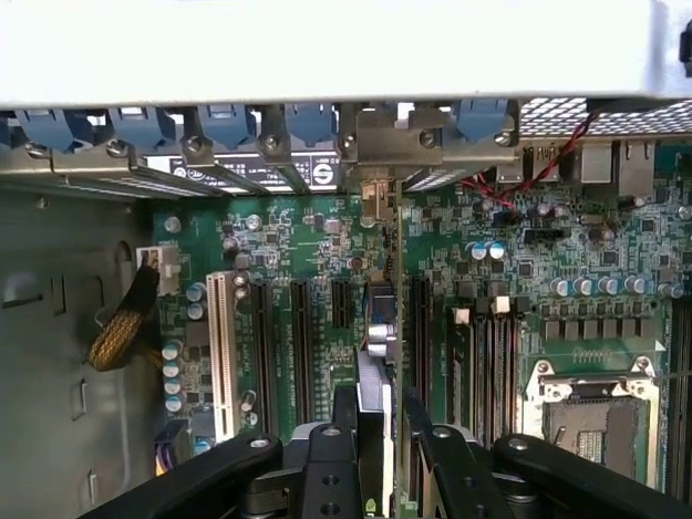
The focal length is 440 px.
What's the range from the camera to pixel (355,271)?
(a) 5.6 inches (b) 14.1 inches (c) 8.9 inches
c
distance from camera to the CPU socket near (594,412)?
(a) 4.4 inches (b) 9.2 inches (c) 19.4 inches (d) 2.1 inches
b
Camera-wise, pixel (76,190) or pixel (403,107), which is closer?
(a) pixel (76,190) (b) pixel (403,107)
b
how far apart the CPU socket near (594,412) and pixel (76,190)
(a) 25.1 inches (b) 10.4 inches (c) 16.2 inches (d) 38.8 inches
b
Range to pixel (216,30)?
(a) 2.8 inches (b) 5.2 inches
a
Between pixel (26,396) and pixel (166,292), which is at greater depth?
(a) pixel (26,396) (b) pixel (166,292)
b
Could you tell me how far apart pixel (216,30) and pixel (403,107) really are?
(a) 3.1 inches (b) 2.2 inches (c) 4.5 inches
b
